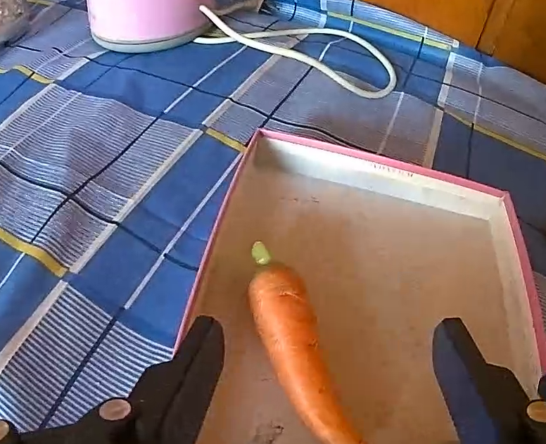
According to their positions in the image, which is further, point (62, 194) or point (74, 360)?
point (62, 194)

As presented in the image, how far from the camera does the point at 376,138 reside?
0.342 meters

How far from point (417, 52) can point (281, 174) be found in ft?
0.981

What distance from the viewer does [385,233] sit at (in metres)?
0.273

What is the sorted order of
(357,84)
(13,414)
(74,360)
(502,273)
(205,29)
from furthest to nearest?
(205,29), (357,84), (502,273), (74,360), (13,414)

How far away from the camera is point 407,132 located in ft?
1.154

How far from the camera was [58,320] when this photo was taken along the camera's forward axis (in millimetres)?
207

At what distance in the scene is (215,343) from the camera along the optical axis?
111mm

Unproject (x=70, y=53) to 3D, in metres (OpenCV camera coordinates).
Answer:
(-0.216, -0.171, 0.392)

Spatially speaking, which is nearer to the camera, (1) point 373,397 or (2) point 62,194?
(1) point 373,397

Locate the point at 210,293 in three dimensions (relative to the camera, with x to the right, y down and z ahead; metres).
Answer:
(-0.032, 0.036, 0.218)

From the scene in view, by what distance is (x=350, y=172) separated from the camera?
0.291 m

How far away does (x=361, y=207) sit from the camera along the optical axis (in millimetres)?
285

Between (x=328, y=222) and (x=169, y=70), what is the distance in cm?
21.9

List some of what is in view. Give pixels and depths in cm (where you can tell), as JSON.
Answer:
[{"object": "orange carrot", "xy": [304, 354], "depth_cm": 18.6}, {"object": "white cord", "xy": [295, 54]}, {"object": "pink-rimmed white tray", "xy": [525, 286], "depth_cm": 22.7}]

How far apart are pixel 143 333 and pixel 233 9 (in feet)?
1.258

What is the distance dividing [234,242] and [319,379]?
3.77 inches

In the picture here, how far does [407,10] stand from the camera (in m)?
0.467
